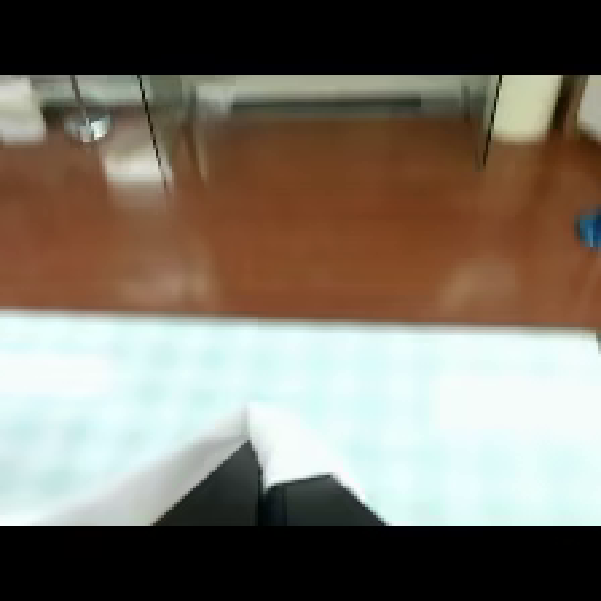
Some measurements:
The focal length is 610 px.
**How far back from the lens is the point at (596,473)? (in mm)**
645 millimeters

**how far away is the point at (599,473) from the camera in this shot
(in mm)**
644 millimeters

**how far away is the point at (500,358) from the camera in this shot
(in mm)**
752 millimeters

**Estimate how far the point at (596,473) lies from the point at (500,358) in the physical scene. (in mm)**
168 millimeters

